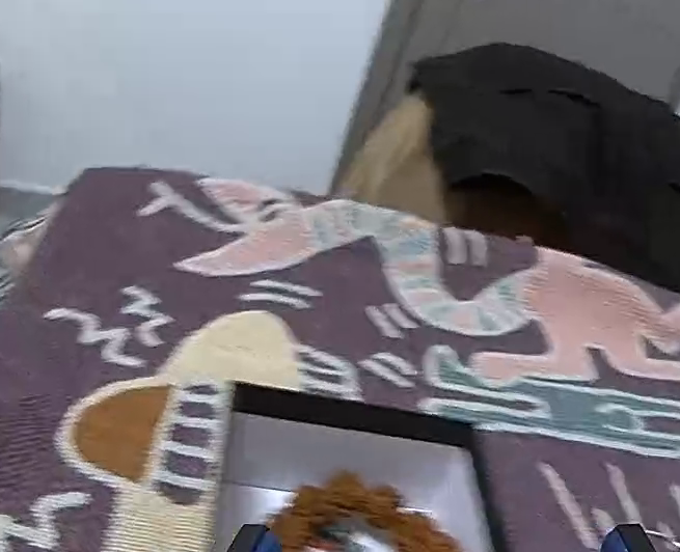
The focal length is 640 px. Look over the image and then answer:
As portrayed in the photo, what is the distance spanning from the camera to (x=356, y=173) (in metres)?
0.74

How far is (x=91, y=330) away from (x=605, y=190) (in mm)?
578

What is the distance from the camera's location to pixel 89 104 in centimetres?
165.0

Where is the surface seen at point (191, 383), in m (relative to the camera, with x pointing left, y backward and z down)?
(0.078, -0.322, 0.053)

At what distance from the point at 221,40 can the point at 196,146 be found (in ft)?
1.01

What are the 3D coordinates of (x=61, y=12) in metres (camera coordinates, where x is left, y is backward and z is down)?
(0.763, -1.510, -0.722)

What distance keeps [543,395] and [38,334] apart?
1.007 ft

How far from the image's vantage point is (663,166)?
68.1 cm

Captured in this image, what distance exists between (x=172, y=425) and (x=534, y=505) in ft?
0.61

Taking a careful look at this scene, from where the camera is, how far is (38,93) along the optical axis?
162.2 cm

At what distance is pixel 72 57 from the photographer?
5.171ft

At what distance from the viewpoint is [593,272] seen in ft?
1.62

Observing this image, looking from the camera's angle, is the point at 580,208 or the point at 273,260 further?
the point at 580,208

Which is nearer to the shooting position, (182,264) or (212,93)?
(182,264)

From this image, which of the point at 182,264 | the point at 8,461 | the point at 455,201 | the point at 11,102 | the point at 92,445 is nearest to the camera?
the point at 8,461

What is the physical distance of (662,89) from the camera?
165.4cm

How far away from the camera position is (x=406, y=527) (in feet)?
0.80

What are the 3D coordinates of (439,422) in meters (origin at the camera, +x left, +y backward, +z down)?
(-0.040, -0.255, 0.060)

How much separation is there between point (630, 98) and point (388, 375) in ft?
1.86

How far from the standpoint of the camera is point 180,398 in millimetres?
310

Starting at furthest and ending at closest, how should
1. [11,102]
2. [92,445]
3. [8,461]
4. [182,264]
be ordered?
[11,102] → [182,264] → [92,445] → [8,461]

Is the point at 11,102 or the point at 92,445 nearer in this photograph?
the point at 92,445

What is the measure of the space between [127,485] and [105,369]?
7.5 cm
